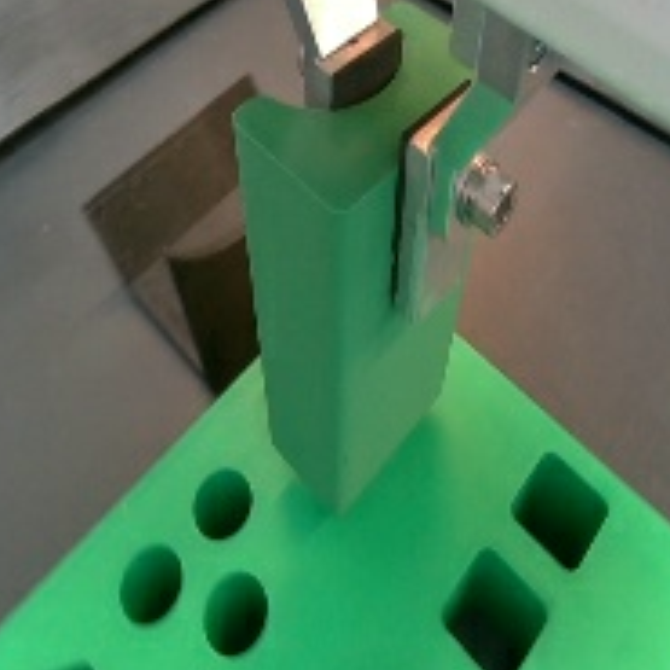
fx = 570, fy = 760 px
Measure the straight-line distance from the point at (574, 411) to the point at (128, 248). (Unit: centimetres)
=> 24.6
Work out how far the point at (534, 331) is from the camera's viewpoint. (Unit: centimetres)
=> 29.6
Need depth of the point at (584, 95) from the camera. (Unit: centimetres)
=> 38.6
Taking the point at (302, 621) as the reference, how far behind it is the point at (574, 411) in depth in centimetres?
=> 8.6
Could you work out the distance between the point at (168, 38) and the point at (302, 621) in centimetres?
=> 38.2
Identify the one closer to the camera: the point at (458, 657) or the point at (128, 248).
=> point at (458, 657)
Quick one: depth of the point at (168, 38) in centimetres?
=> 45.3
